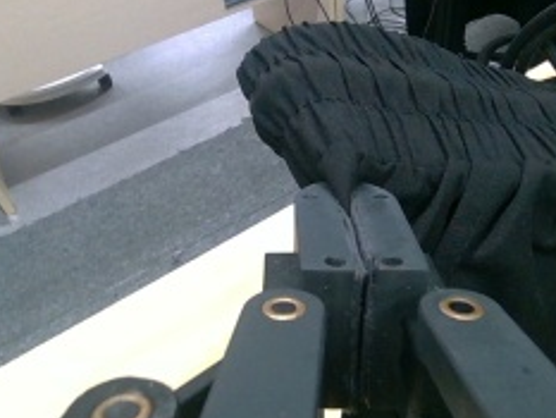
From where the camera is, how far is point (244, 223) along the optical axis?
1318mm

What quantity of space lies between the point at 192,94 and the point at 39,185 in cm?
57.3

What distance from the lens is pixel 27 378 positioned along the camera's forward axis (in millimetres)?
412

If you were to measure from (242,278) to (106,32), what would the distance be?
1.092 meters

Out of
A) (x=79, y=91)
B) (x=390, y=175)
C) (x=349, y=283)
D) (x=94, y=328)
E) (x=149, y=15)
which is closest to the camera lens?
(x=349, y=283)

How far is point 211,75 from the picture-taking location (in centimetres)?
183.7

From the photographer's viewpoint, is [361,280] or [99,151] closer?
[361,280]

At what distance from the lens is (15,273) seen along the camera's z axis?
1301 millimetres

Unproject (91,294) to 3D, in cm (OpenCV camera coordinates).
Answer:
(-43.5, 20.1, 122.4)

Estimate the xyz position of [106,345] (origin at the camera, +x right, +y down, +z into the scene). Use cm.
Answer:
(-13.9, 11.0, 42.4)

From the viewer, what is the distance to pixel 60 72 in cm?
132.6

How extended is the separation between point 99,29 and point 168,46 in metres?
0.734

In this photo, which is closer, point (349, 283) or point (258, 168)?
point (349, 283)

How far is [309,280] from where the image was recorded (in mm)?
83

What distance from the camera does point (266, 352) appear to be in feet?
0.212

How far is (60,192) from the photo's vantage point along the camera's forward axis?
1.497 m

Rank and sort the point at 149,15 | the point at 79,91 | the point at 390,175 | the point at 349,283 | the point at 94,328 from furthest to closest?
1. the point at 79,91
2. the point at 149,15
3. the point at 94,328
4. the point at 390,175
5. the point at 349,283

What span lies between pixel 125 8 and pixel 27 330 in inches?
32.15

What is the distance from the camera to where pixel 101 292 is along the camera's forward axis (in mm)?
1224

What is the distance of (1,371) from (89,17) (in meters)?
1.083

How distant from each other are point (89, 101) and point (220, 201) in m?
0.756

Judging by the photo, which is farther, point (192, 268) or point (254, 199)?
point (254, 199)

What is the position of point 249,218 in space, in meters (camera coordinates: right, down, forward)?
(-0.072, 0.024, 1.325)
